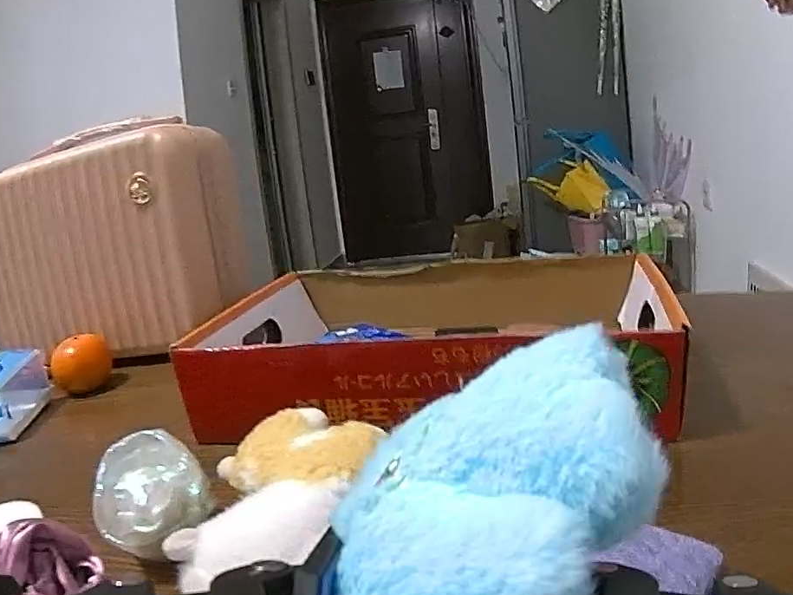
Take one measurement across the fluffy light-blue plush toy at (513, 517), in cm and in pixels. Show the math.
Real span ~ 5.8 cm
Edge pixels: (336, 589), (663, 457)
Span in the image = sqrt((663 - 336)**2 + (589 - 457)**2) = 353 px
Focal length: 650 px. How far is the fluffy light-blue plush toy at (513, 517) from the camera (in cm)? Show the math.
Distance = focal length * real span / span in the image = 650 * 5.8 / 353 = 10.7 cm
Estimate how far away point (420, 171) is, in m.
4.775
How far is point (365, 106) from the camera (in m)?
4.614
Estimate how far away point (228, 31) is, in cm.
297.8
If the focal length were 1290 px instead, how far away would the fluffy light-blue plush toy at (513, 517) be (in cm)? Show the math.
Distance = focal length * real span / span in the image = 1290 * 5.8 / 353 = 21.2 cm
